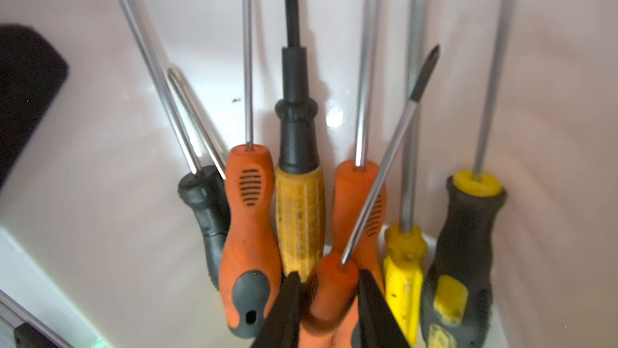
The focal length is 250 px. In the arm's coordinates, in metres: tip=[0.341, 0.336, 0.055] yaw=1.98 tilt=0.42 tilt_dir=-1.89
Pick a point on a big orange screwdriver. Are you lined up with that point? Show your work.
Big orange screwdriver: at (332, 283)
Spot straight below the gripper: (336, 284)
Error right in the image ≈ -0.001 m
Error up in the image ≈ 0.003 m
Image right, in the arm's axes = (cos(yaw), sin(yaw)) = (cos(1.98), sin(1.98)) = (-0.398, 0.917)
Image up, in the arm's axes = (-sin(yaw), cos(yaw)) = (-0.917, -0.398)
Move = error right * image right + error up * image up = -0.001 * (-0.398, 0.917) + 0.003 * (-0.917, -0.398) = (-0.002, -0.002) m
Target = tip + move = (0.341, 0.336) + (-0.002, -0.002) = (0.339, 0.334) m
Distance to move = sqrt((-0.002)^2 + (-0.002)^2) = 0.003 m
Lined up (within 0.02 m)? 0.003 < 0.02, so yes
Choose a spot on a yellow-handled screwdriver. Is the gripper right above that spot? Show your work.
Yellow-handled screwdriver: at (401, 281)
Spot straight below the gripper: (336, 284)
Error right in the image ≈ 0.023 m
Error up in the image ≈ -0.007 m
Image right, in the arm's axes = (cos(yaw), sin(yaw)) = (cos(1.98), sin(1.98)) = (-0.398, 0.917)
Image up, in the arm's axes = (-sin(yaw), cos(yaw)) = (-0.917, -0.398)
Move = error right * image right + error up * image up = 0.023 * (-0.398, 0.917) + (-0.007) * (-0.917, -0.398) = (-0.003, 0.024) m
Target = tip + move = (0.341, 0.336) + (-0.003, 0.024) = (0.338, 0.360) m
Distance to move = sqrt((-0.003)^2 + 0.024^2) = 0.024 m
Lined up (within 0.02 m)? 0.024 >= 0.02, so no
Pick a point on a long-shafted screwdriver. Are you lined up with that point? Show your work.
Long-shafted screwdriver: at (455, 300)
Spot straight below the gripper: (336, 284)
Error right in the image ≈ 0.044 m
Error up in the image ≈ -0.005 m
Image right, in the arm's axes = (cos(yaw), sin(yaw)) = (cos(1.98), sin(1.98)) = (-0.398, 0.917)
Image up, in the arm's axes = (-sin(yaw), cos(yaw)) = (-0.917, -0.398)
Move = error right * image right + error up * image up = 0.044 * (-0.398, 0.917) + (-0.005) * (-0.917, -0.398) = (-0.013, 0.042) m
Target = tip + move = (0.341, 0.336) + (-0.013, 0.042) = (0.328, 0.378) m
Distance to move = sqrt((-0.013)^2 + 0.042^2) = 0.044 m
Lined up (within 0.02 m)? 0.044 >= 0.02, so no
